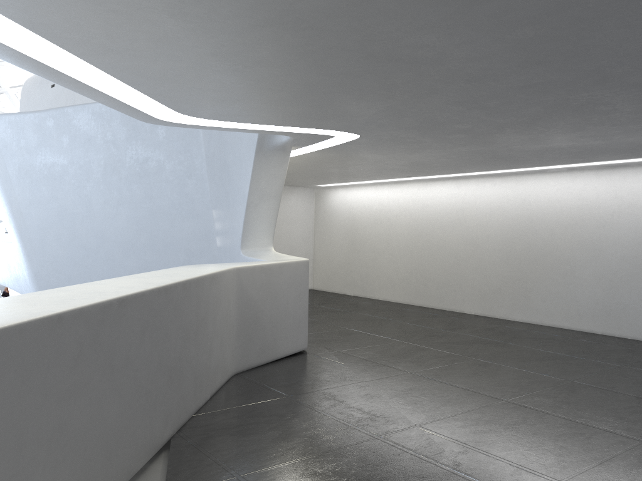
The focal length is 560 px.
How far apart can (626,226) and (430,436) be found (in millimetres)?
8706

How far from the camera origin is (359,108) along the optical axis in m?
7.26

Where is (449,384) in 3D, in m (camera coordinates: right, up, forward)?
(1.91, -2.15, 8.28)

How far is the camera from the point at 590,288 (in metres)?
13.0

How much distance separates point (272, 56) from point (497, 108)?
11.5 feet

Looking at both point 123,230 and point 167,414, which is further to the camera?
point 123,230

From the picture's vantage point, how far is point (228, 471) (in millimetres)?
5188

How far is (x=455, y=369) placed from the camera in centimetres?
920

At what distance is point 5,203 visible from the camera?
18001 millimetres

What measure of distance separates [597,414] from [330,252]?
13.8 m

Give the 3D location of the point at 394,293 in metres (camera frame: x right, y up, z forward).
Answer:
(2.34, -1.70, 17.84)

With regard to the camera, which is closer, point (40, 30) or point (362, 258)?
point (40, 30)

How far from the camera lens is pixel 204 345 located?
706 centimetres

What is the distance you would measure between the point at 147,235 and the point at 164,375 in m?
9.98

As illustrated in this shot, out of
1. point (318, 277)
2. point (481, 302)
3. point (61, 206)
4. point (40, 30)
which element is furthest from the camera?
point (318, 277)

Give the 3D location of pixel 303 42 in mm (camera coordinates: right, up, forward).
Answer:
(-149, 1648, 4631)

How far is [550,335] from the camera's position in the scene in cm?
1252

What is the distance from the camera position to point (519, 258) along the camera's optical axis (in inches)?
567

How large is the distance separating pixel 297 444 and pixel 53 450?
2.70 m

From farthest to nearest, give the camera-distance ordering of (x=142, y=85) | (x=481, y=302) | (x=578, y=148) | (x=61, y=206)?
1. (x=61, y=206)
2. (x=481, y=302)
3. (x=578, y=148)
4. (x=142, y=85)

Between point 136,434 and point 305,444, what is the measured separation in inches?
68.8

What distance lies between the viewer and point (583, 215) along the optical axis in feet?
43.0

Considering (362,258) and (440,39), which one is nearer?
(440,39)
